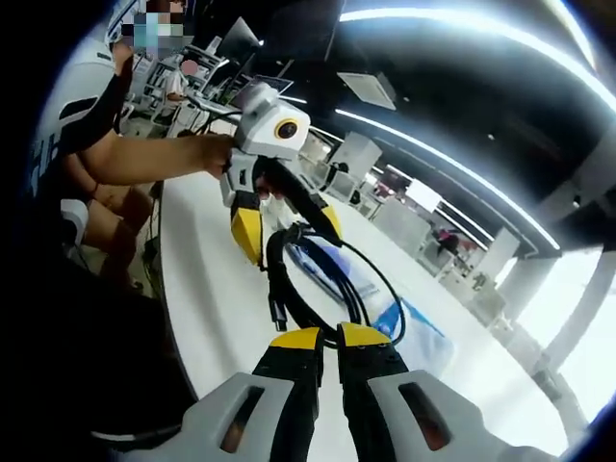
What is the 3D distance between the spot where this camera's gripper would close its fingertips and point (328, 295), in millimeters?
174

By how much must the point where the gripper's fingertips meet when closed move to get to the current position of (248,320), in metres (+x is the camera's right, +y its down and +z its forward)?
(-0.086, 0.028, 0.047)

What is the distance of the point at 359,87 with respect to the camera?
298.1cm

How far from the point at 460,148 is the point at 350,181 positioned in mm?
2290

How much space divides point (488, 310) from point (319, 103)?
5.969m

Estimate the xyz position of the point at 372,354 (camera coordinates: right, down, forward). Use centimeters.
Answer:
(2.0, 5.2, 7.6)

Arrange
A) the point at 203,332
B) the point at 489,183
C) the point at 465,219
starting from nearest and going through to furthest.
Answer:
1. the point at 203,332
2. the point at 489,183
3. the point at 465,219

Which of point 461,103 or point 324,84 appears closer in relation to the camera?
point 461,103

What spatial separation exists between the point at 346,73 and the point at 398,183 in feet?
7.562

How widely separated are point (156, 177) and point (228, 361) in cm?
27.3

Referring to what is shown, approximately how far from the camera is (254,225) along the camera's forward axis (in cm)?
16.3

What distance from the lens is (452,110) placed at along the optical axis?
2245 millimetres

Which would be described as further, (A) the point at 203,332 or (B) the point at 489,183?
(B) the point at 489,183

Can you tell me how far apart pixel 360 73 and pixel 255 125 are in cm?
352.2

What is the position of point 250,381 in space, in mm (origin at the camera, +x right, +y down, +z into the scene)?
(-26, 51, 54)

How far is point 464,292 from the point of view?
251.2 centimetres

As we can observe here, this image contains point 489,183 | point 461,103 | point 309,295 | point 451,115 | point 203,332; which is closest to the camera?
point 203,332

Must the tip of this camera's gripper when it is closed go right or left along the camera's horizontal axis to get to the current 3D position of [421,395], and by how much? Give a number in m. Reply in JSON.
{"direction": "right", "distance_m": 0.019}

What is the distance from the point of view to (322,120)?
16.828 feet

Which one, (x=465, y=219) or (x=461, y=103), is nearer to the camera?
(x=461, y=103)

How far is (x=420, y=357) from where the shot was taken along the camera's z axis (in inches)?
8.73

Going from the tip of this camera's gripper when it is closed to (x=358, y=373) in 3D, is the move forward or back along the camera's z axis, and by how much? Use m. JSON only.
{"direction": "back", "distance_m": 0.065}

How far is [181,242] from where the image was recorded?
0.648ft

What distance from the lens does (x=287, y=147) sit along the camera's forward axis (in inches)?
8.80

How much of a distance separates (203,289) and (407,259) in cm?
98.4

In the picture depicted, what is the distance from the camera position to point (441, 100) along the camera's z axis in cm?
223.2

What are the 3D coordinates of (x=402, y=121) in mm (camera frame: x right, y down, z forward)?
(1624, -2410, 3654)
